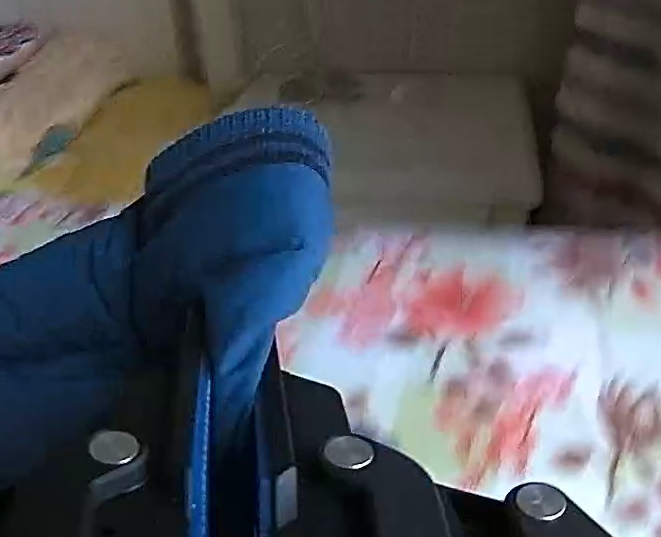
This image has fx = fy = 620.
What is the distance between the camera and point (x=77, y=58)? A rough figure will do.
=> It's roughly 111 cm from the lens.
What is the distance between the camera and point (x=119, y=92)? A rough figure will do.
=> It's roughly 118 cm from the lens.
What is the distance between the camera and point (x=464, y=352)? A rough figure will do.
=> It's roughly 38 cm from the lens.
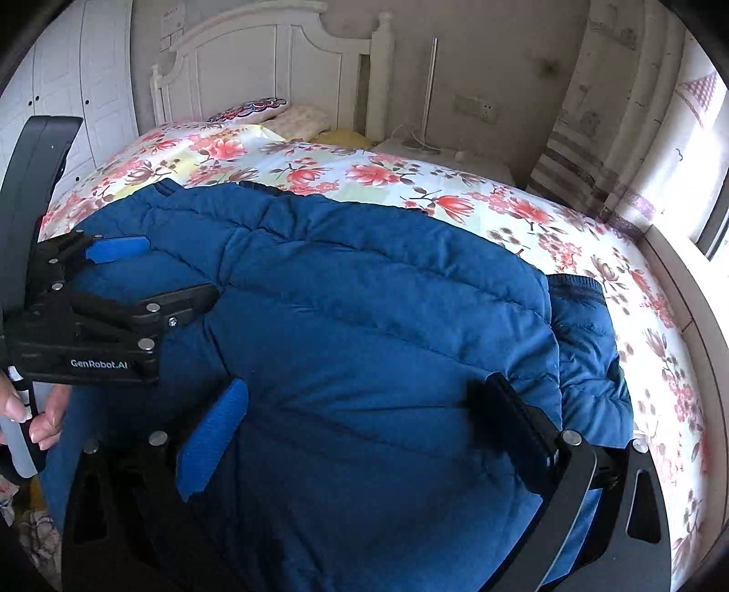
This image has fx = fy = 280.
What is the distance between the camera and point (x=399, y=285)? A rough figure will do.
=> It's roughly 15 cm from the lens.
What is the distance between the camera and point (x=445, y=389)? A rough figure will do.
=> It's roughly 12 cm from the lens.
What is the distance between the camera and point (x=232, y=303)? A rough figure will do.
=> It's roughly 15 cm from the lens.
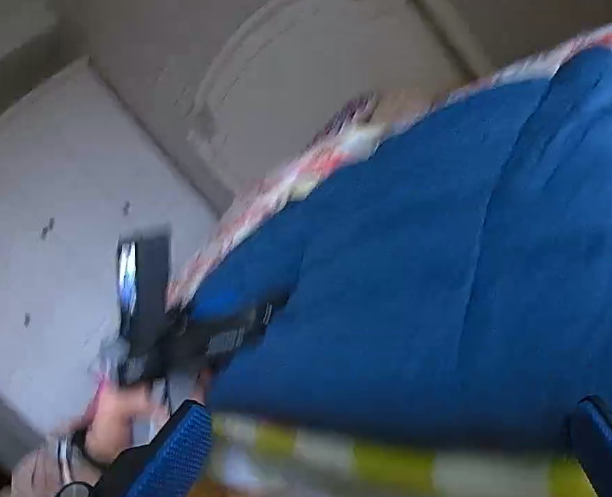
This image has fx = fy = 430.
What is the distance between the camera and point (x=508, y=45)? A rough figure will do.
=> It's roughly 120 cm from the lens.
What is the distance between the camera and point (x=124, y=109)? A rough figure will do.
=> It's roughly 257 cm from the lens.
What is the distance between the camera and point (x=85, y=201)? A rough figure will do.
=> It's roughly 235 cm from the lens.
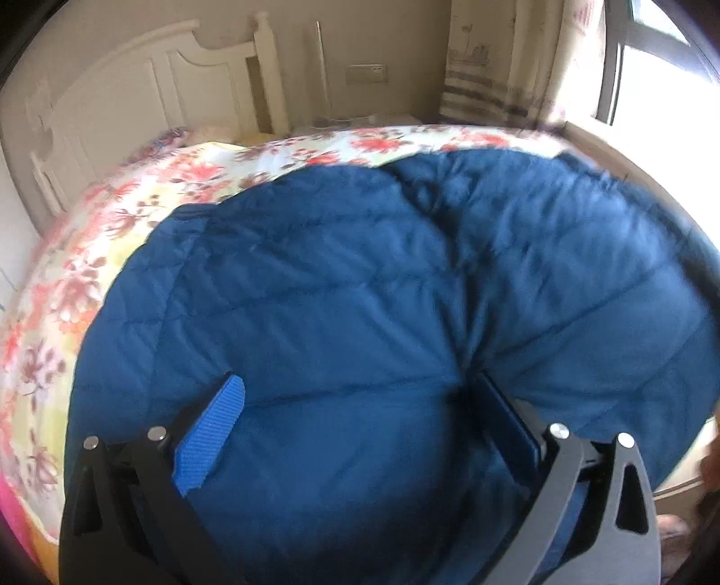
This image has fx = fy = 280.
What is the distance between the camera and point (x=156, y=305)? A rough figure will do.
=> It's roughly 14 cm from the lens.
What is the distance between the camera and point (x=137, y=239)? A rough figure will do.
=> It's roughly 26 cm from the lens.
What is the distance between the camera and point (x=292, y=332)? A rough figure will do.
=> It's roughly 12 cm from the lens.
